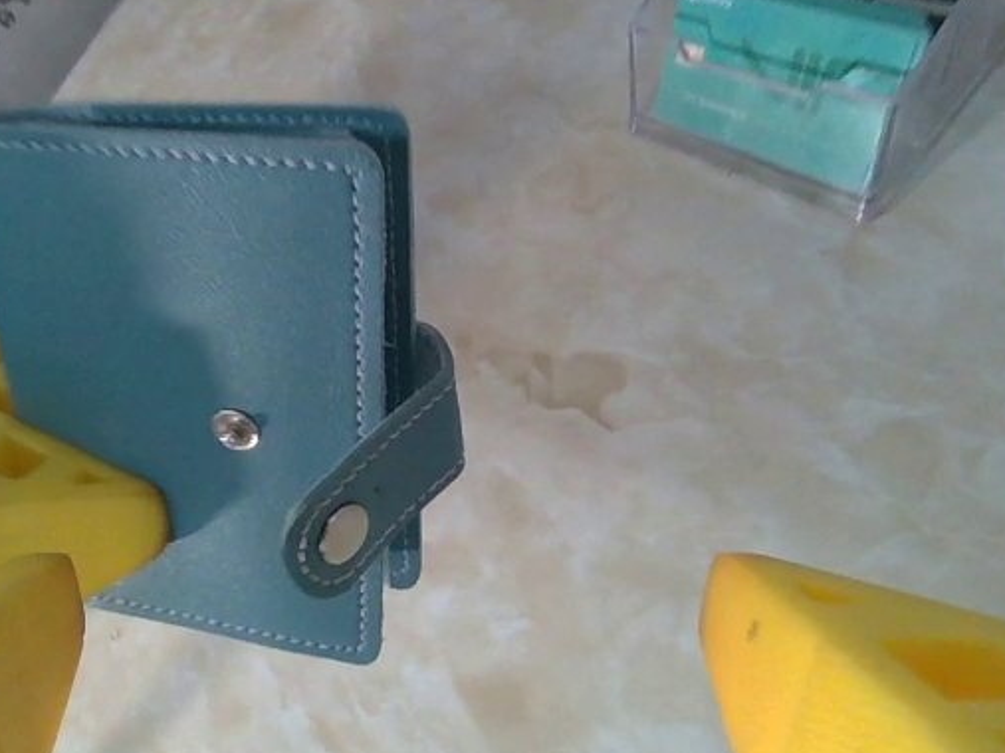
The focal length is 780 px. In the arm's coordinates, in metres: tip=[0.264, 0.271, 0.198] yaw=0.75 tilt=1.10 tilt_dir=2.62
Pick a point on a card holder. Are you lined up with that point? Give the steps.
Card holder: pixel (201, 351)
Spot straight below the gripper: (701, 709)
Error right in the image ≈ -0.038 m
Error up in the image ≈ 0.043 m
Image right, in the arm's axes = (cos(yaw), sin(yaw)) = (cos(0.75), sin(0.75)) = (0.732, 0.682)
Image up, in the arm's axes = (-sin(yaw), cos(yaw)) = (-0.682, 0.732)
Move = error right · image right + error up · image up = -0.038 · (0.732, 0.682) + 0.043 · (-0.682, 0.732) = (-0.057, 0.006) m
Goal = tip + move = (0.264, 0.271) + (-0.057, 0.006) = (0.207, 0.277) m
Distance to move = √((-0.057)² + 0.006²) = 0.057 m
Lined up (within 0.02 m)? 0.057 ≥ 0.02, so no
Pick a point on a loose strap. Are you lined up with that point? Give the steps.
Loose strap: pixel (379, 500)
Spot straight below the gripper: (701, 709)
Error right in the image ≈ -0.016 m
Error up in the image ≈ 0.021 m
Image right, in the arm's axes = (cos(yaw), sin(yaw)) = (cos(0.75), sin(0.75)) = (0.732, 0.682)
Image up, in the arm's axes = (-sin(yaw), cos(yaw)) = (-0.682, 0.732)
Move = error right · image right + error up · image up = -0.016 · (0.732, 0.682) + 0.021 · (-0.682, 0.732) = (-0.026, 0.004) m
Goal = tip + move = (0.264, 0.271) + (-0.026, 0.004) = (0.238, 0.275) m
Distance to move = √((-0.026)² + 0.004²) = 0.026 m
Lined up (within 0.02 m)? 0.026 ≥ 0.02, so no
